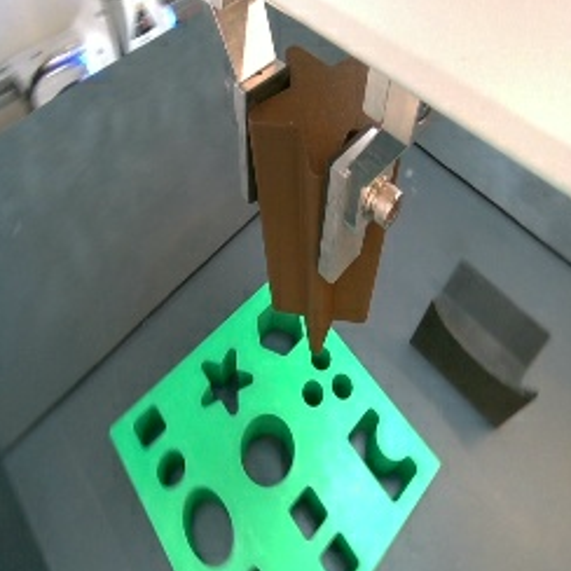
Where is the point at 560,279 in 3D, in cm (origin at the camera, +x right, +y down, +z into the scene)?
(38.3, -0.6, 51.8)

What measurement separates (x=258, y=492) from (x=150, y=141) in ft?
1.050

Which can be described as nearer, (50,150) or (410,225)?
(50,150)

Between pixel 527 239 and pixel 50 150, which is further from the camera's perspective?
pixel 527 239

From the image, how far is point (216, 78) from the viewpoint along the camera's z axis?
46.9cm

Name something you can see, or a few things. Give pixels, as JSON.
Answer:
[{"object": "green block", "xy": [244, 466]}]

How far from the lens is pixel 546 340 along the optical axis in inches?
17.97

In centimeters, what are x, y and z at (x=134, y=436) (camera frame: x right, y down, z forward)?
(-14.6, 11.0, 34.7)

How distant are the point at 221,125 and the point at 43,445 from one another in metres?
0.354

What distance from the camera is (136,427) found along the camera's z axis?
35.9 cm

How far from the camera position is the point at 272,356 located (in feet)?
1.282

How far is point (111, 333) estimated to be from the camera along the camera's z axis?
42.9 centimetres

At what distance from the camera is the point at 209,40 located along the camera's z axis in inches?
18.24

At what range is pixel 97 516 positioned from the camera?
0.359 meters

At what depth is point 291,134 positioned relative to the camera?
0.436 feet

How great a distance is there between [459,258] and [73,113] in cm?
50.7

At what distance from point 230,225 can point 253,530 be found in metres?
0.299

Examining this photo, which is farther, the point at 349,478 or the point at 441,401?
the point at 441,401
